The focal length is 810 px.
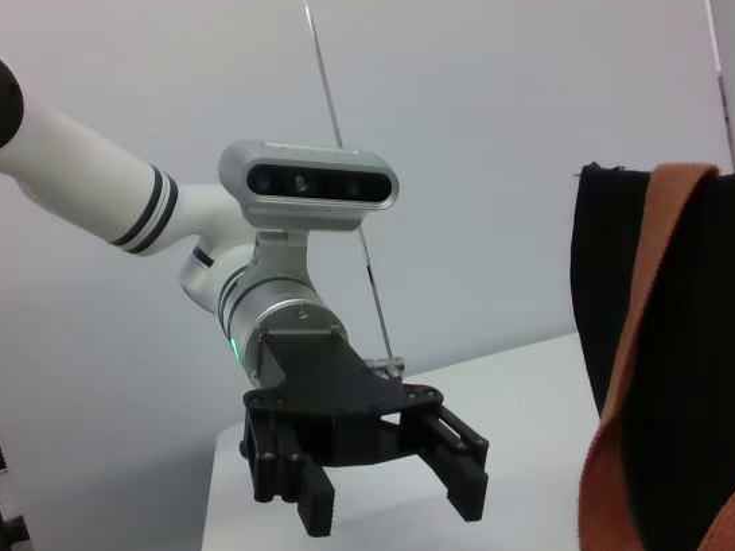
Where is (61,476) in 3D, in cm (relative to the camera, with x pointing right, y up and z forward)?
(-31.2, -20.5, 83.6)

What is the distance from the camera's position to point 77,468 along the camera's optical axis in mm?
836

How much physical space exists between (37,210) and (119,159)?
0.341 m

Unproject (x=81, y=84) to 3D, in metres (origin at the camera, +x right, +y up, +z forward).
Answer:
(-0.273, 0.182, 0.790)

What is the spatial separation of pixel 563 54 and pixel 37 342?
605 mm

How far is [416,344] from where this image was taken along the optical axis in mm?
863

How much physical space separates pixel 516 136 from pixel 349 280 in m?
0.229

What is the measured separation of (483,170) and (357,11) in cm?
20.3

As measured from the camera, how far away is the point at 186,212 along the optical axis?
538 mm

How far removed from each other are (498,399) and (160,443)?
0.358 metres

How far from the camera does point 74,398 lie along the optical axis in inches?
32.56

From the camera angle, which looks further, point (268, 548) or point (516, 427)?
point (516, 427)

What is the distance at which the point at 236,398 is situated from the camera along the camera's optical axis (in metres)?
0.844

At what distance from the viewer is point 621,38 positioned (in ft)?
2.788

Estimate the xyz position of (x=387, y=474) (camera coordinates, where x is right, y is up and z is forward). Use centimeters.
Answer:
(1.5, -15.0, 61.2)

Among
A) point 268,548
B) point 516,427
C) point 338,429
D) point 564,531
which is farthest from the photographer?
point 516,427

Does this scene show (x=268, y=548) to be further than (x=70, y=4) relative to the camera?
No

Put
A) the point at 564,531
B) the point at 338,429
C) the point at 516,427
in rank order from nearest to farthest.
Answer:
the point at 338,429 < the point at 564,531 < the point at 516,427

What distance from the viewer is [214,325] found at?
83.3 centimetres

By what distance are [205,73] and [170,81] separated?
0.113ft

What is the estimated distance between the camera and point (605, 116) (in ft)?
2.812

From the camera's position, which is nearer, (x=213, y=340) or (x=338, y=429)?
(x=338, y=429)

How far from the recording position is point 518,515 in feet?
1.648
